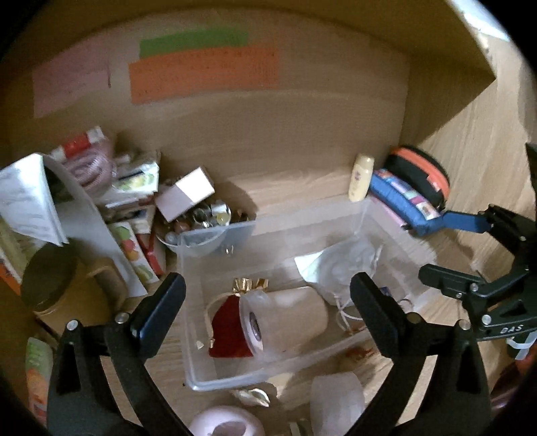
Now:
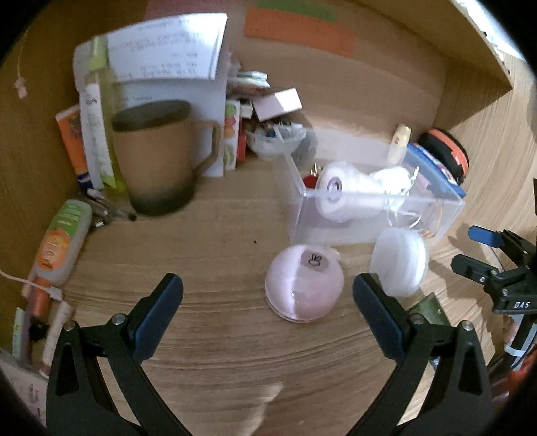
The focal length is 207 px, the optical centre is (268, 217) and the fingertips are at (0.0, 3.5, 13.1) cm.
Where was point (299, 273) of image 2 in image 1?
out of view
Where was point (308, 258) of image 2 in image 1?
[220, 432]
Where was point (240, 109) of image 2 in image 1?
[132, 229]
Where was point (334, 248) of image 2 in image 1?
[264, 386]
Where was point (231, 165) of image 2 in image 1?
[153, 279]
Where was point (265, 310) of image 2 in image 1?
out of view
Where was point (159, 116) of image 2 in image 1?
[52, 291]
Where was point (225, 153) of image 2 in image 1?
[139, 272]
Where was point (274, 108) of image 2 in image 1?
[180, 203]
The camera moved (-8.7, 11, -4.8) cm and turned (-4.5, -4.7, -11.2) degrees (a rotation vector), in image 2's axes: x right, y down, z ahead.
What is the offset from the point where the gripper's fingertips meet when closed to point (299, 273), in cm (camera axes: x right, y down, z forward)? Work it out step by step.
In image 1: out of view, so can't triangulate
Estimated depth ≈ 13.6 cm
Right of the camera ≈ 2.2 cm
Down from the camera ≈ 3.9 cm
From the fingertips = (right, down, depth) - fingertips = (2.2, 3.9, 13.6) - (0.0, 3.5, 13.1) = (2.2, 0.4, 0.5) cm
Would closing now pinch that exact spot? maybe
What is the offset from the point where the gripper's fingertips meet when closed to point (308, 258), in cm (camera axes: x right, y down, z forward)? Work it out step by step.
In image 1: (220, 432)
Lens distortion: too large to triangulate
Estimated depth ≈ 14.6 cm
Right of the camera = (x - centre x) * depth / focal length = (308 - 268) * 14.6 / 207 = 2.8 cm
Down from the camera = (y - centre y) * depth / focal length = (258 - 217) * 14.6 / 207 = 2.9 cm
From the fingertips = (right, down, depth) - fingertips = (2.8, 2.9, 14.6) - (0.0, 3.5, 13.1) = (2.8, -0.6, 1.5) cm
Would closing now pinch that exact spot? no
